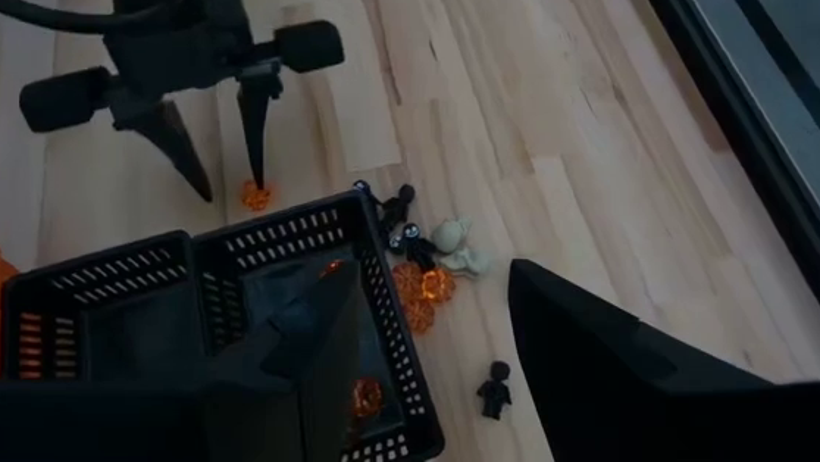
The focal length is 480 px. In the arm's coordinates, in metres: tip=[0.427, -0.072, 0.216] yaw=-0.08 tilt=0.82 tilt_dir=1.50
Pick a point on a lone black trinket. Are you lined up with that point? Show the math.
Lone black trinket: pixel (495, 392)
Going straight down, the gripper lands at: (411, 371)
Error right in the image ≈ 0.054 m
Error up in the image ≈ -0.007 m
Image right, in the arm's axes = (cos(yaw), sin(yaw)) = (cos(-0.08), sin(-0.08)) = (0.997, -0.080)
Image up, in the arm's axes = (-sin(yaw), cos(yaw)) = (0.080, 0.997)
Move = error right * image right + error up * image up = 0.054 * (0.997, -0.080) + (-0.007) * (0.080, 0.997) = (0.053, -0.011) m
Target = tip + move = (0.427, -0.072) + (0.053, -0.011) = (0.480, -0.083) m
Distance to move = sqrt(0.053^2 + (-0.011)^2) = 0.054 m
Lined up (within 0.02 m)? 0.054 >= 0.02, so no
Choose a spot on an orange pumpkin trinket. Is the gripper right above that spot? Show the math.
Orange pumpkin trinket: pixel (257, 197)
Going straight down, the gripper lands at: (411, 371)
Error right in the image ≈ -0.111 m
Error up in the image ≈ 0.128 m
Image right, in the arm's axes = (cos(yaw), sin(yaw)) = (cos(-0.08), sin(-0.08)) = (0.997, -0.080)
Image up, in the arm's axes = (-sin(yaw), cos(yaw)) = (0.080, 0.997)
Move = error right * image right + error up * image up = -0.111 * (0.997, -0.080) + 0.128 * (0.080, 0.997) = (-0.100, 0.136) m
Target = tip + move = (0.427, -0.072) + (-0.100, 0.136) = (0.327, 0.064) m
Distance to move = sqrt((-0.100)^2 + 0.136^2) = 0.169 m
Lined up (within 0.02 m)? 0.169 >= 0.02, so no
